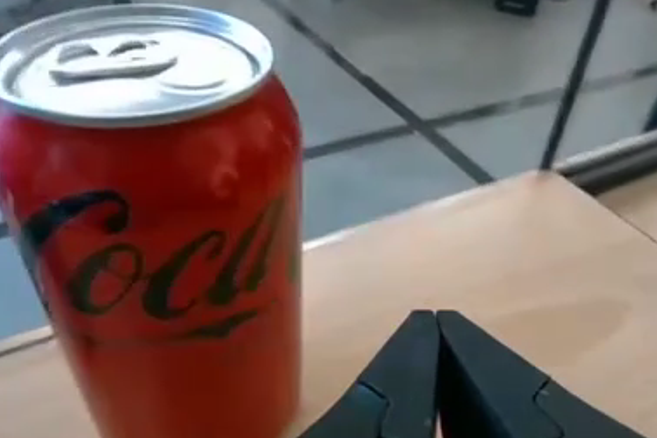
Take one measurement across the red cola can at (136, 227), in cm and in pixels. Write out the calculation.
Physical size: about 5.8 cm
Endpoints: (9, 227), (299, 227)
Size in the image = 299 - 9 = 290 px
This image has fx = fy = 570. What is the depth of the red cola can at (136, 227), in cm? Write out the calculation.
Distance = focal length * physical size / size in the image = 570 * 5.8 / 290 = 11.4 cm
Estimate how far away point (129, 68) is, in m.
0.109
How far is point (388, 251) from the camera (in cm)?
26.1
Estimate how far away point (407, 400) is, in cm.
6.9
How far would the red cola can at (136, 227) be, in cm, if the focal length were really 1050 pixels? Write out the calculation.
Distance = focal length * physical size / size in the image = 1050 * 5.8 / 290 = 21.0 cm
